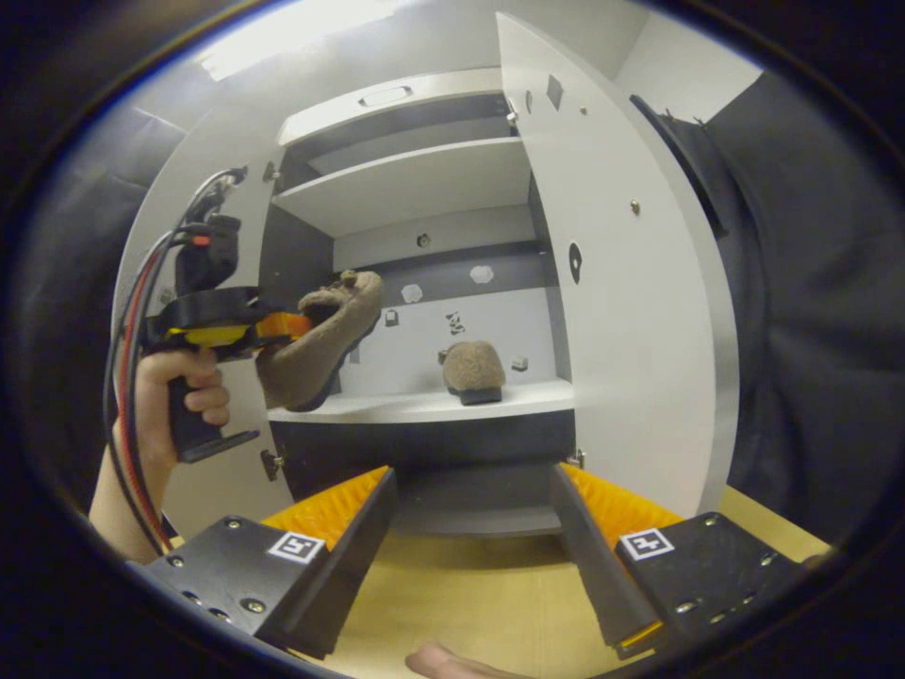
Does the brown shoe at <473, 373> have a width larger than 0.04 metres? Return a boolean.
True
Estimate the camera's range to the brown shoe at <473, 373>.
Roughly 0.362 metres from the viewpoint.
